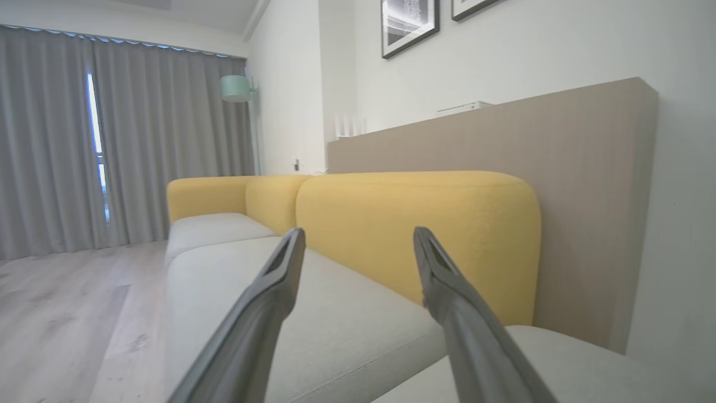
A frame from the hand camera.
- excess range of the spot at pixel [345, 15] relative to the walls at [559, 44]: 0.92 m
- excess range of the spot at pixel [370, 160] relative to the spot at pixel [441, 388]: 1.06 m
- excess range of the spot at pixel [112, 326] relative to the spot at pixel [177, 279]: 0.27 m
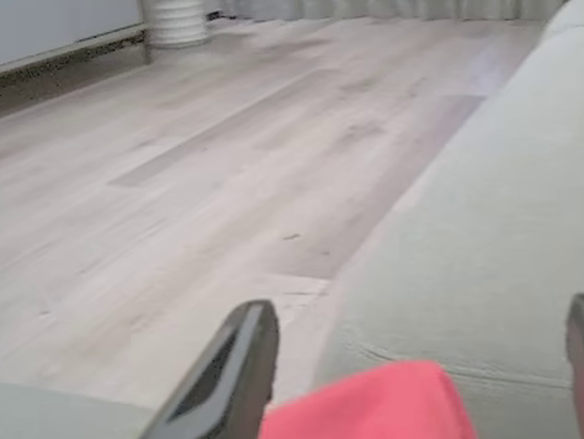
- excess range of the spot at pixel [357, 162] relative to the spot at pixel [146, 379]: 0.72 m
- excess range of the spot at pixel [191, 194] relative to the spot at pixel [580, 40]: 0.52 m
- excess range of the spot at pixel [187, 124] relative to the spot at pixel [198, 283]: 0.92 m
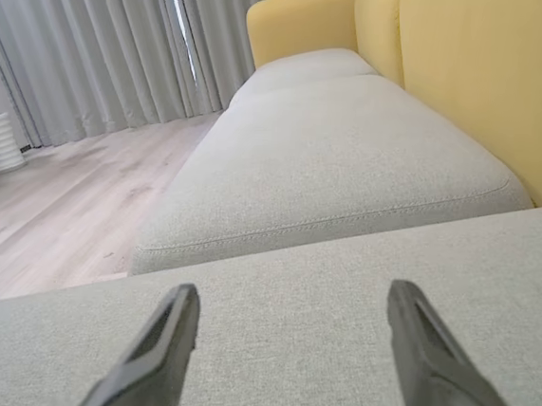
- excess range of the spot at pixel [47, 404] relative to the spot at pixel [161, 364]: 0.20 m
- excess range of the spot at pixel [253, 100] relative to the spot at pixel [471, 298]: 1.14 m
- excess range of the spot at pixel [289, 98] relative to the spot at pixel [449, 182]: 0.72 m
